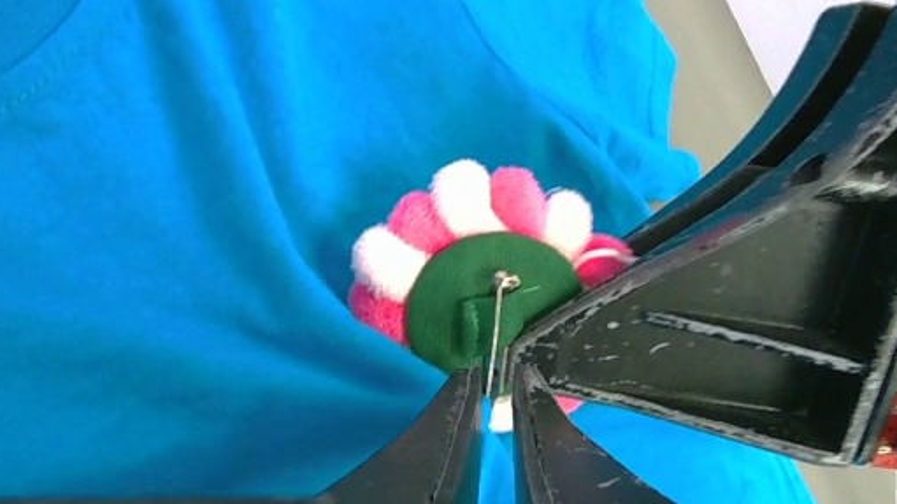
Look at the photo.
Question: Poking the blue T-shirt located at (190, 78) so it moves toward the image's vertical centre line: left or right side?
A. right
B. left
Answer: B. left

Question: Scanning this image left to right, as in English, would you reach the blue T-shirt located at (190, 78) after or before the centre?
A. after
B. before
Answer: B. before

